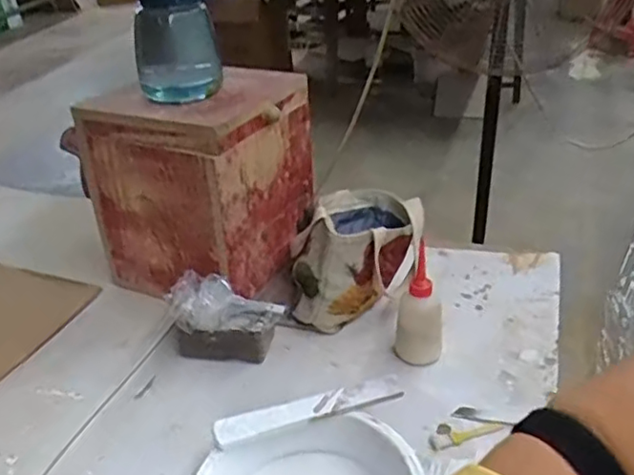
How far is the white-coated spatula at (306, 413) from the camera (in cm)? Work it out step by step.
Endpoints: (213, 435), (397, 384)
Real size ≈ 20.3 cm
Size in the image = √((397 − 213)² + (435 − 384)²) = 191 px
Focal length ≈ 630 px
Distance from the camera = focal length × real size ÷ size in the image = 630 × 20.3 ÷ 191 = 67.0 cm
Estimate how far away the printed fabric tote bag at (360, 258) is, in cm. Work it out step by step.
Endpoints: (339, 190), (338, 330)
Real size ≈ 21.3 cm
Size in the image = √((339 − 338)² + (330 − 190)²) = 140 px
Distance from the camera = focal length × real size ÷ size in the image = 630 × 21.3 ÷ 140 = 95.8 cm
